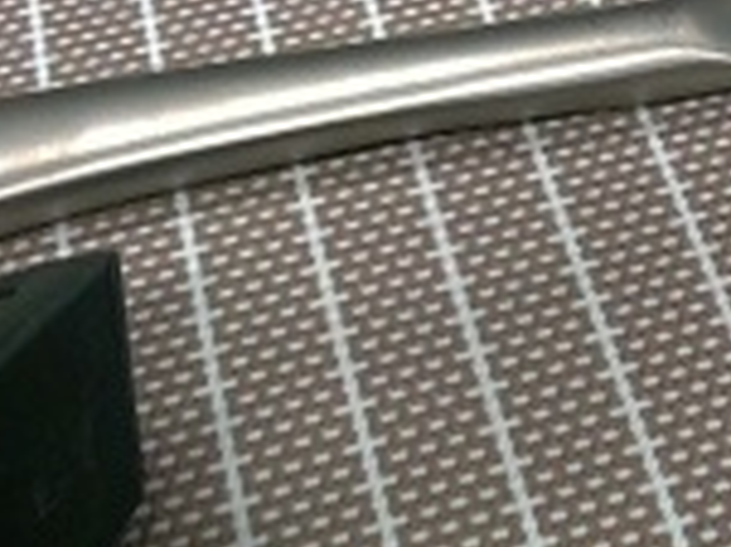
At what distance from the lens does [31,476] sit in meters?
0.078

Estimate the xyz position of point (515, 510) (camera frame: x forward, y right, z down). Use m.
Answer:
(0.099, 0.015, 0.023)

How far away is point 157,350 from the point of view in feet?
0.368

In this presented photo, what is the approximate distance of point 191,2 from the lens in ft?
0.432

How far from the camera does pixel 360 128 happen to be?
0.116 m

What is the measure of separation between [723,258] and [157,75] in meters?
0.066

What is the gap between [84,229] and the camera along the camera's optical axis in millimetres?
120

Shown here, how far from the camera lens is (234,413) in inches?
4.25

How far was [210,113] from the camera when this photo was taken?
0.383 feet

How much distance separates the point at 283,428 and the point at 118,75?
0.049 metres

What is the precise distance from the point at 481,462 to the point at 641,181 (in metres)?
0.036

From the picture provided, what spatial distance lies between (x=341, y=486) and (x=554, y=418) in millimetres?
22

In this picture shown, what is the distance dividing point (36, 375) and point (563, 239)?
0.184 feet

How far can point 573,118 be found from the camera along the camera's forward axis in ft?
0.385

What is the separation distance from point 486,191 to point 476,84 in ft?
0.038

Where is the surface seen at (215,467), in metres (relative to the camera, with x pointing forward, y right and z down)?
(0.106, -0.014, 0.019)

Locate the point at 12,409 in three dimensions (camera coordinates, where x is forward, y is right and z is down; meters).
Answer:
(0.075, -0.023, 0.009)

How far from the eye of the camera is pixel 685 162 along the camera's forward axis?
0.113 meters
